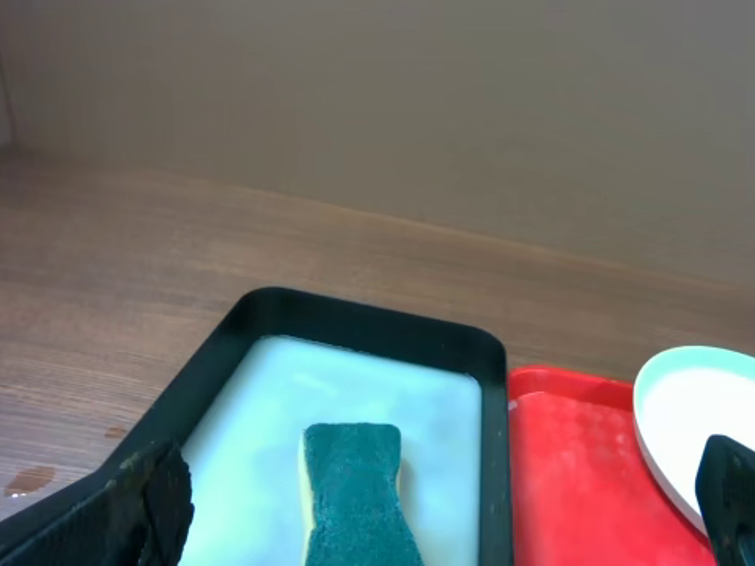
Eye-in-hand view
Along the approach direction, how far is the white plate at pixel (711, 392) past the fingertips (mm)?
248 mm along the approach axis.

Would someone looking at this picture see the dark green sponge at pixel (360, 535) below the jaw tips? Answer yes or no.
Yes.

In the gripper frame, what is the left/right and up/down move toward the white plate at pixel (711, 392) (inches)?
To line the gripper up with the white plate at pixel (711, 392) in its own frame, it should move 8.2 in to the right and 7.0 in down.

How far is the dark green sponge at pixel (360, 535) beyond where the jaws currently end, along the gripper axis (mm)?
About 85 mm along the axis.

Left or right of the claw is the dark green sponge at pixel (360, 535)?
Should be left.

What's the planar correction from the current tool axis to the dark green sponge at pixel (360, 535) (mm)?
You'd move 37 mm to the left and 131 mm down.

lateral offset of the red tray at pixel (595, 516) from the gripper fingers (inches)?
I'd say 3.5 in to the right.

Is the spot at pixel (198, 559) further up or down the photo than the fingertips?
In the photo, the spot at pixel (198, 559) appears further down.

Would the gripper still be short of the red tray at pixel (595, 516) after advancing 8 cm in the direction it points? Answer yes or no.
Yes

